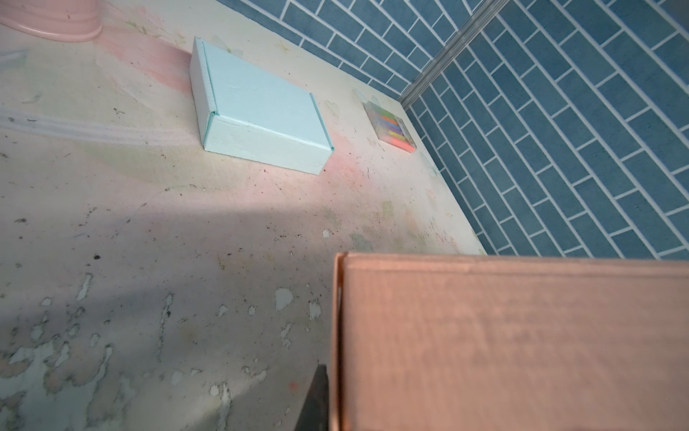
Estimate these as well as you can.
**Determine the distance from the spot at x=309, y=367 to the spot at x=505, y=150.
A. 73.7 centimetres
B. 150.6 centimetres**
A

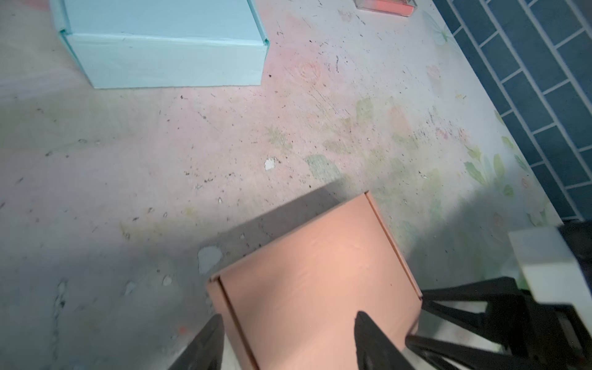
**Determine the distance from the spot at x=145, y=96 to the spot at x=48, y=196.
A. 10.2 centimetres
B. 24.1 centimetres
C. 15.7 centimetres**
A

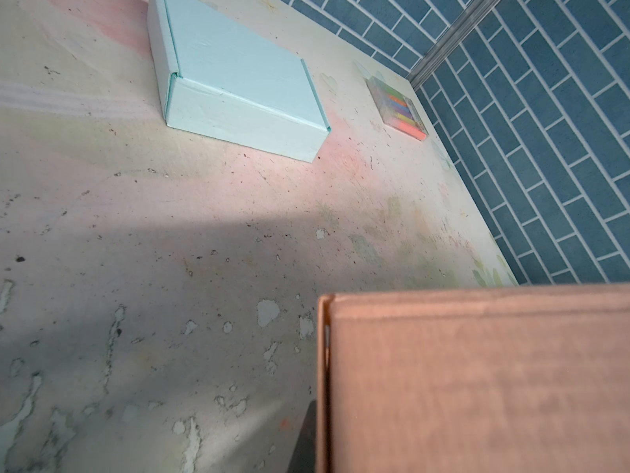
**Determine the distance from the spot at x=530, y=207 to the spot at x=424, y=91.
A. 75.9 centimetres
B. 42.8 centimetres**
B

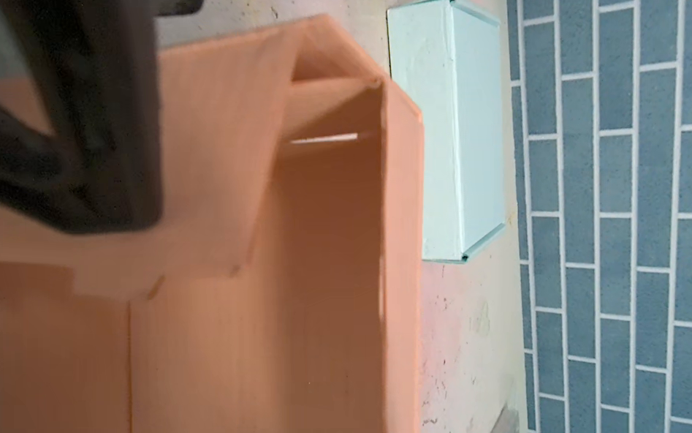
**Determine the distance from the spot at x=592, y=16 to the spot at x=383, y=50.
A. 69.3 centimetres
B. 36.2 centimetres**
B

